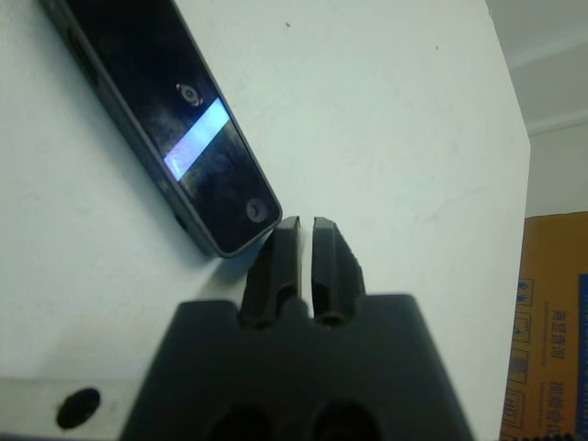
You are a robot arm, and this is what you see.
Camera-to-point at <554, 52> range (millimetres)?
1894

What's the range from the camera to the point at <267, 224> (millimetres)?
107

How much more remote from the camera is the point at <541, 385> than the point at <95, 311> (millimetres)?
1114

Let me know how far beyond the point at <120, 280> the point at <528, 72> sits along the viewing direction. Measure in millimetres.
1986

Depth reading at the point at <41, 171> (millimetres)?
72

Estimate the true distance between the point at <541, 385> and the point at <95, 311>. Measure in millimetres.
1716

